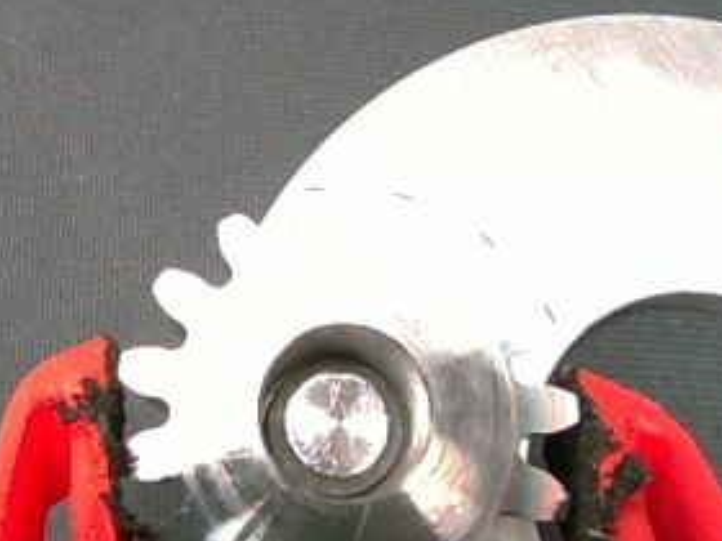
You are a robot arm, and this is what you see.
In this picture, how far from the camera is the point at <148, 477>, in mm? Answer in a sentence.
Relative to the camera, the point at <148, 477> sits at a depth of 89 mm.

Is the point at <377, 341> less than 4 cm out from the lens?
No

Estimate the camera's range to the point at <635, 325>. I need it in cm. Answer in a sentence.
Along the camera's viewing axis, the point at <635, 325> is 14.5 cm out.

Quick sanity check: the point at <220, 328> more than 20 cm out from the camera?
No

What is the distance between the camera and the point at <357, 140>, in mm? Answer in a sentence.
The z-distance from the camera to the point at <357, 140> is 137 mm.

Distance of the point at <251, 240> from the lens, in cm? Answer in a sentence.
The camera is separated from the point at <251, 240> by 9.4 cm.

